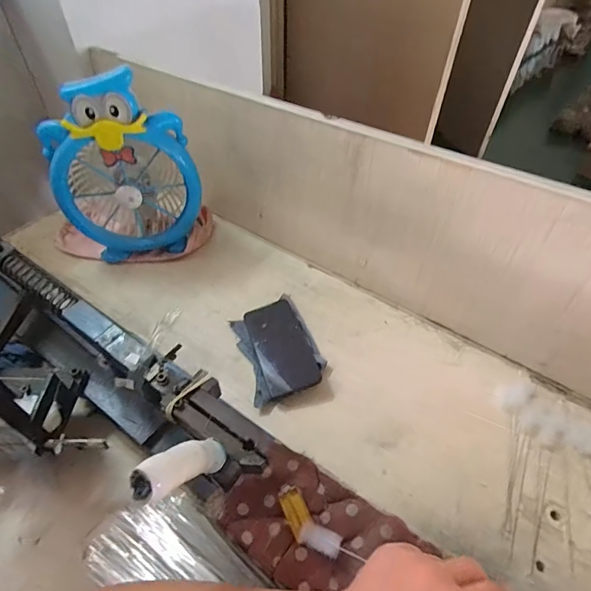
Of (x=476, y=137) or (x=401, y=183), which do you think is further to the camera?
(x=476, y=137)

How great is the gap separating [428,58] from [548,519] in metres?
1.718

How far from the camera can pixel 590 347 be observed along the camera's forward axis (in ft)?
1.691

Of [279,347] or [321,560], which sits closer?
[321,560]

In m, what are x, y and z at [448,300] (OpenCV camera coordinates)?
(0.236, 0.008, 0.617)

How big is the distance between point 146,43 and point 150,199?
44.6 centimetres

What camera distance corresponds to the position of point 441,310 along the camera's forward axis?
63.5cm

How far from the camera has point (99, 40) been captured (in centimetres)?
78.8

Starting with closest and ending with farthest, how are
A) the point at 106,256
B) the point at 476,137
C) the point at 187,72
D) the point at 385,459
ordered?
the point at 385,459 → the point at 106,256 → the point at 187,72 → the point at 476,137

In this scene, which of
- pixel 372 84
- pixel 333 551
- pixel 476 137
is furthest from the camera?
pixel 476 137

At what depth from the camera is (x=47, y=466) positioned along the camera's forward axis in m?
0.493

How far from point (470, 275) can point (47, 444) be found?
22.53 inches

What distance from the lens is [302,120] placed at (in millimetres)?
578

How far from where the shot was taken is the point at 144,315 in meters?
0.681

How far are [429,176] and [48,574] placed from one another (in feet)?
2.104

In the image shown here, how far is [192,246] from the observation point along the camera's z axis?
2.545 ft

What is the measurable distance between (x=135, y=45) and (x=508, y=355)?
3.242 ft

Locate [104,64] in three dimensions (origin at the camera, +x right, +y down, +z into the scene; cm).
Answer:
(-37.3, -45.2, 78.1)

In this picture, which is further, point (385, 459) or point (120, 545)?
point (385, 459)

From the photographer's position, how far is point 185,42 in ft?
3.457

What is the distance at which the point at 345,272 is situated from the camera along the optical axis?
2.323 feet

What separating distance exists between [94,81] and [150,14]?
50.9cm

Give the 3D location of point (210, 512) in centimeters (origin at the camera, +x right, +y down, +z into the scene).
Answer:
(-9.2, 23.4, 43.1)
